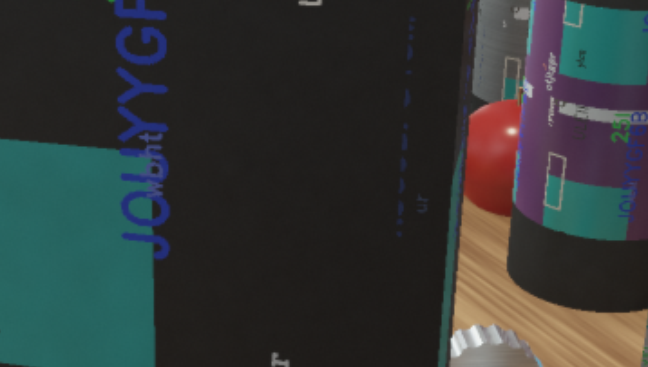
**Tell me the distance from the viewpoint to the spot at pixel (x=614, y=230). (Unit: centimeters) Format: JSON**
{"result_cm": 73.9}

**How far away from the viewer does the spot at pixel (x=263, y=306) sit in centimeters? Format: JSON**
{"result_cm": 44.9}

**Could you estimate how far the spot at pixel (x=149, y=282) is from the camera in centimeters? Format: JSON**
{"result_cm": 45.3}

**For this image, is the camera closer to the spot at pixel (x=344, y=264) or not, when compared with the spot at pixel (x=641, y=17)? Format: JSON**
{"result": true}

**I'd like the distance from the camera to the spot at pixel (x=317, y=13). (Unit: centimeters) Format: JSON**
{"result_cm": 41.1}

